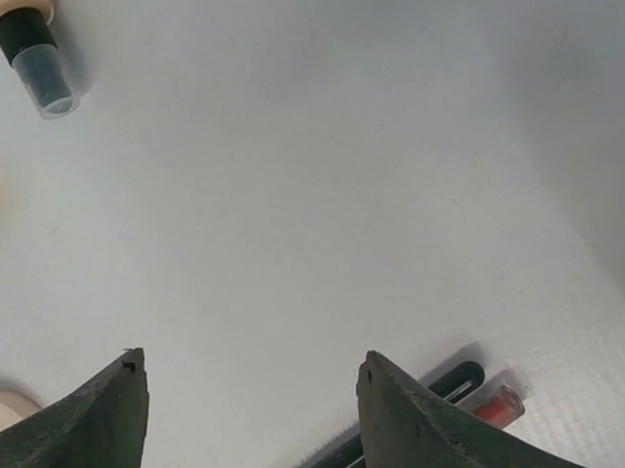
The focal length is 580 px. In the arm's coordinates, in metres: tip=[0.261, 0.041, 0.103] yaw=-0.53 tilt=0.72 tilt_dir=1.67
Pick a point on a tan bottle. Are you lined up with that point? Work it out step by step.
Tan bottle: at (7, 6)
Spot straight below the gripper: (364, 266)
Gap right in the picture ≈ -0.153 m
Gap up in the picture ≈ 0.101 m
Picture right, in the arm's axes = (cos(yaw), sin(yaw)) = (cos(-0.53), sin(-0.53)) = (0.863, -0.506)
Picture up, in the arm's axes = (-sin(yaw), cos(yaw)) = (0.506, 0.863)
Move = gap right * picture right + gap up * picture up = -0.153 * (0.863, -0.506) + 0.101 * (0.506, 0.863) = (-0.081, 0.165) m
Target = tip + move = (0.261, 0.041) + (-0.081, 0.165) = (0.180, 0.206) m
Distance to move = sqrt((-0.081)^2 + 0.165^2) = 0.184 m
Lined up (within 0.02 m)? 0.184 >= 0.02, so no
